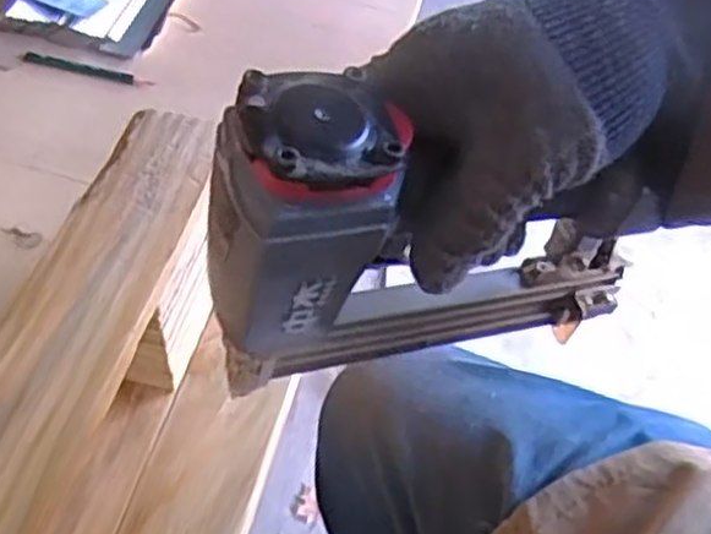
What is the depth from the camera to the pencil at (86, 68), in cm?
69.0
